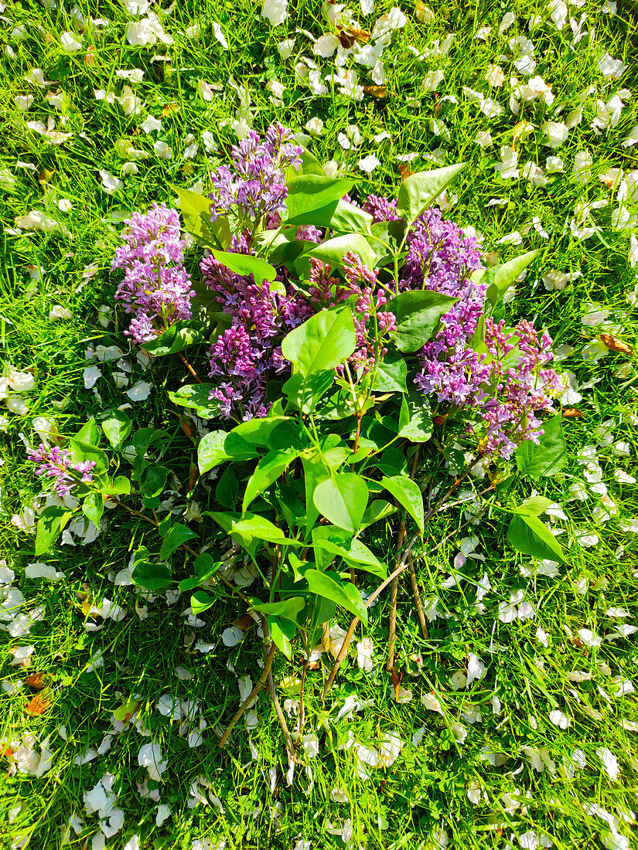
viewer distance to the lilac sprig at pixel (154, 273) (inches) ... 21.0
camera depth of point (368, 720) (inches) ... 24.6
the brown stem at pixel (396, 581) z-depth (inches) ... 24.3
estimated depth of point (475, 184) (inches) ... 26.5
